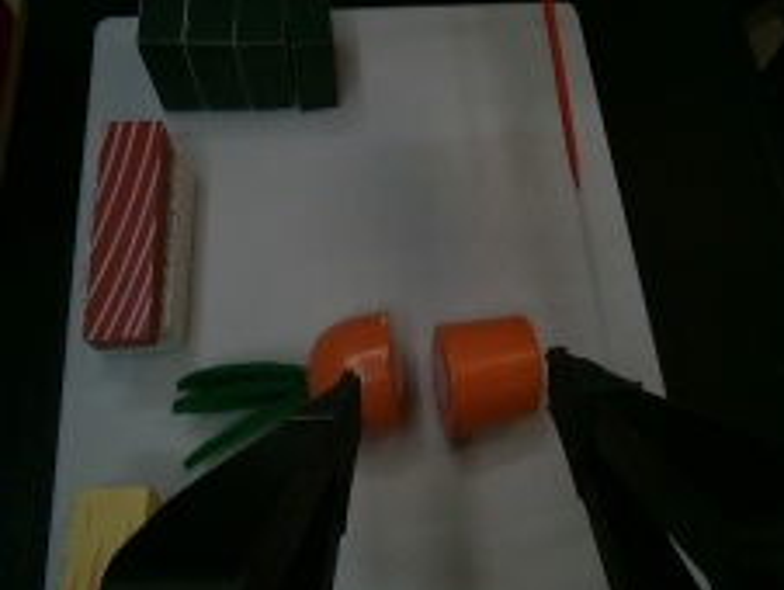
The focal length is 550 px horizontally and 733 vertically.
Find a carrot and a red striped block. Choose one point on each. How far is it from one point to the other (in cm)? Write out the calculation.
Carrot: pixel (487, 373), depth ≈ 21.4 cm
Red striped block: pixel (126, 244), depth ≈ 21.8 cm
Gap in the image plane ≈ 15.0 cm
Depth gap = 21.8 - 21.4 = 0.4 cm
Total distance = √(gap in the image plane² + depth gap²) = √(15.0² + 0.4²) = 15.0 cm
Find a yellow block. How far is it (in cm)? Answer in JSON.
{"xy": [102, 522], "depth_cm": 18.7}
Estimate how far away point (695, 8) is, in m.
0.341
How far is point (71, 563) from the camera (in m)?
0.182
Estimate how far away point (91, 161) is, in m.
0.263
